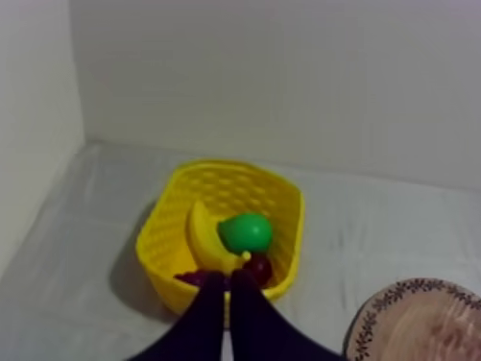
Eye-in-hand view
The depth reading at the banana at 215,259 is 52.7 centimeters.
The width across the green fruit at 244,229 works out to 7.4 centimeters.
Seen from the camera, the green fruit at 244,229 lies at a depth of 52.2 centimeters.
